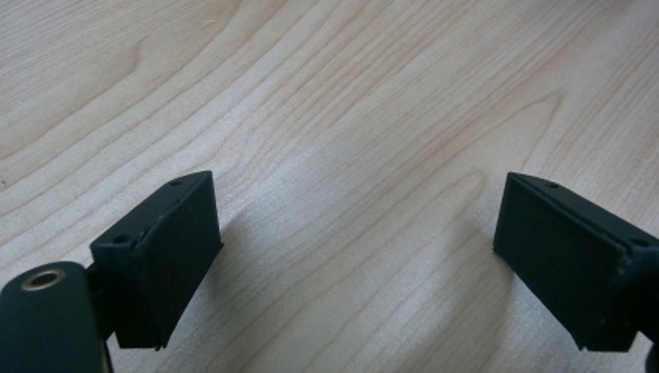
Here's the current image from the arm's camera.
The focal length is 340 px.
Input: What depth does the camera see pixel (x=167, y=108) at? Report lengths in centimetres. Reply in plain English.
Output: 12.3 centimeters.
Input: Tell me the distance between the camera and pixel (x=195, y=261). Report lengths in centimetres. Reply in plain English.
Output: That's 7.9 centimeters.
Input: Depth to pixel (x=187, y=182), please. Report lengths in centimetres. Reply in plain English.
Output: Around 8.2 centimeters.
Input: Estimate the distance from the camera to pixel (x=188, y=348). Report lengths in centimetres. Reply in plain English.
Output: The camera is 9.0 centimeters from pixel (x=188, y=348).
Input: Is pixel (x=277, y=30) less than 6 centimeters out from the lens? Write 1 for yes and 0 for no.
Output: 0
Input: Give me the direct distance from pixel (x=167, y=108) to pixel (x=277, y=30). Report lengths in centimetres. Reply in plain English.
Output: My estimate is 5.5 centimeters.
